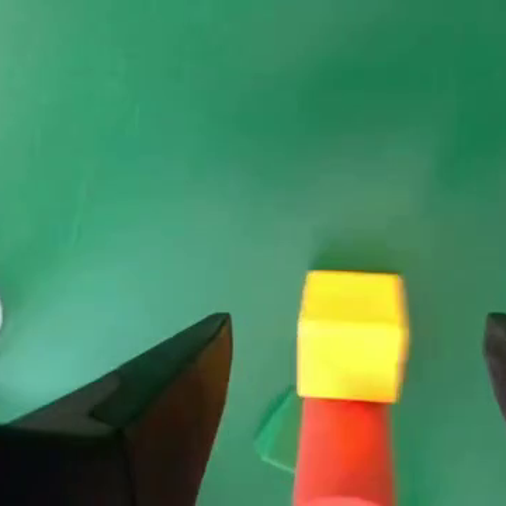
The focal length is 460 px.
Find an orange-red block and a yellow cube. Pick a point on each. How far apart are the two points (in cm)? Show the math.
Orange-red block: pixel (345, 453), depth ≈ 11.8 cm
Yellow cube: pixel (352, 335), depth ≈ 12.3 cm
Difference in the image plane ≈ 3.0 cm
Depth difference = 12.3 - 11.8 = 0.5 cm
Straight-line distance = sqrt(difference in the image plane^2 + depth difference^2) = sqrt(3.0^2 + 0.5^2) = 3.0 cm
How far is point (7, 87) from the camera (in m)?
0.129
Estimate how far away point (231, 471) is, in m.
0.213
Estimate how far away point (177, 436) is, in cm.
7.5
